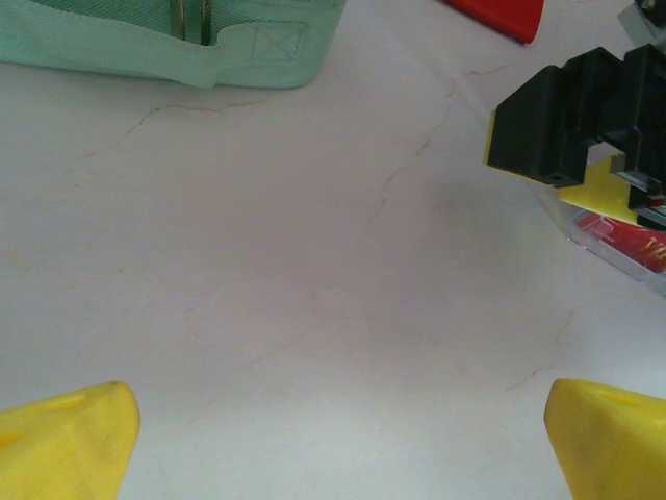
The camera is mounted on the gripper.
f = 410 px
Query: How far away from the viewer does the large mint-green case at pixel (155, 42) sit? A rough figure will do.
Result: Approximately 0.21 m
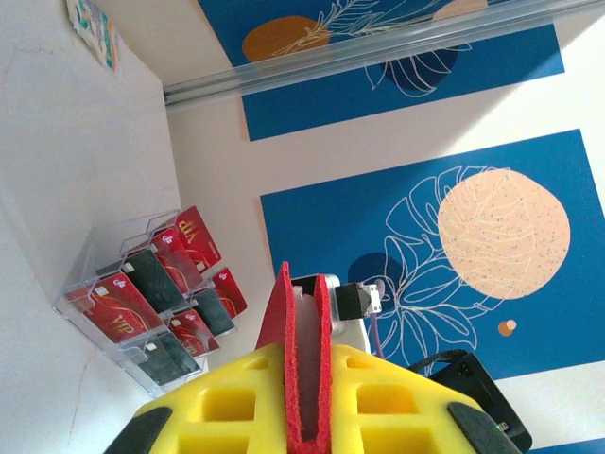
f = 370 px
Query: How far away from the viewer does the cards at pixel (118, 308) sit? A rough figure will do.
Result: Approximately 0.35 m
